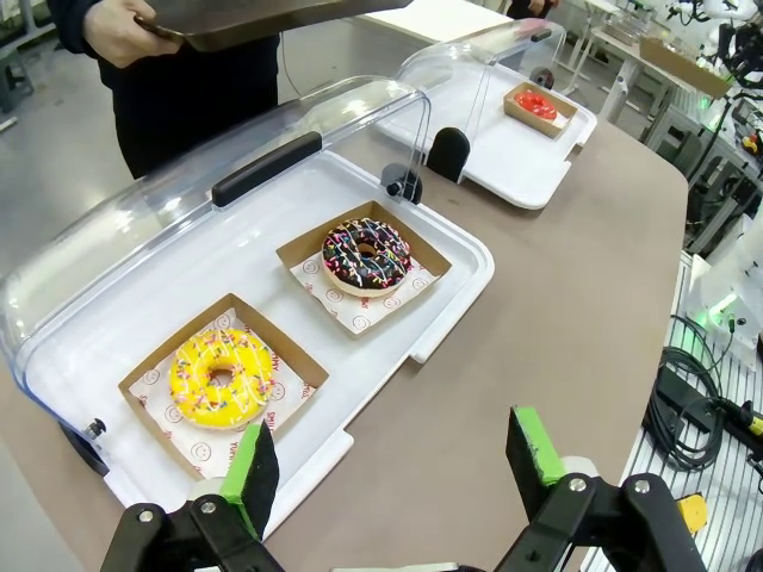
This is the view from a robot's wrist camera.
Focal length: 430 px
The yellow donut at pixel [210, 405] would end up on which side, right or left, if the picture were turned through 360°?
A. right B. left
B. left
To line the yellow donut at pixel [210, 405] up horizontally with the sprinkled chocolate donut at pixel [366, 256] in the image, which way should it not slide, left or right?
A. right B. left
B. left
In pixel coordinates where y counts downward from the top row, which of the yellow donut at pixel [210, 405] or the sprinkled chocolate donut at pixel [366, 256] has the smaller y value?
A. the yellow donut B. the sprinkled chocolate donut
B. the sprinkled chocolate donut
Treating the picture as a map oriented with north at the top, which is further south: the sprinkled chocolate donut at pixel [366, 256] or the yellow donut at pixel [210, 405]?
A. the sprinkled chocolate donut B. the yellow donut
B. the yellow donut
